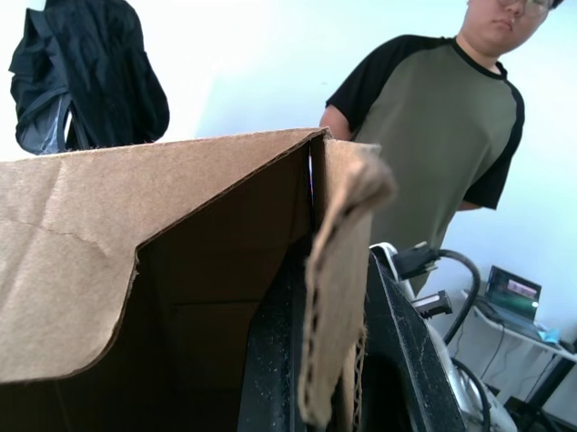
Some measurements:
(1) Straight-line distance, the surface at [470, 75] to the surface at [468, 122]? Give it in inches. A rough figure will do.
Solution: About 5 inches, straight-line.
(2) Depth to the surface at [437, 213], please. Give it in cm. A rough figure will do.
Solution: The camera is 93 centimeters from the surface at [437, 213].
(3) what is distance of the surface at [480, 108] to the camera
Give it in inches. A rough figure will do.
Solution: Around 35 inches.
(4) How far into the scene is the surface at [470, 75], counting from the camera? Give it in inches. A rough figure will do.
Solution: Roughly 35 inches.
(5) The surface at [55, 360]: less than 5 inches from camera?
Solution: Yes
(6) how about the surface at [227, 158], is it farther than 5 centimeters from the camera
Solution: Yes
